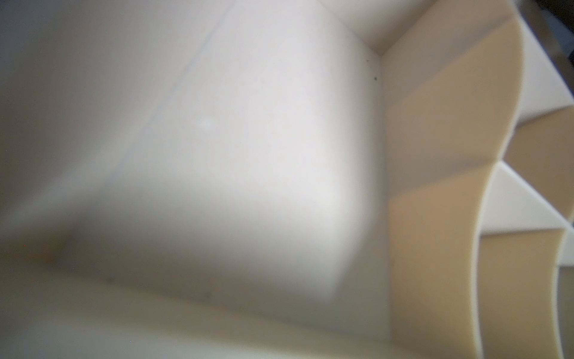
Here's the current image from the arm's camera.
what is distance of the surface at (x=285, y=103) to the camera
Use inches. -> 3.4
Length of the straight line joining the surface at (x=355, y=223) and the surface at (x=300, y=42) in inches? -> 3.4
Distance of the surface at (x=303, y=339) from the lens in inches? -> 2.5
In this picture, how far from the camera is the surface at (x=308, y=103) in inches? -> 3.7
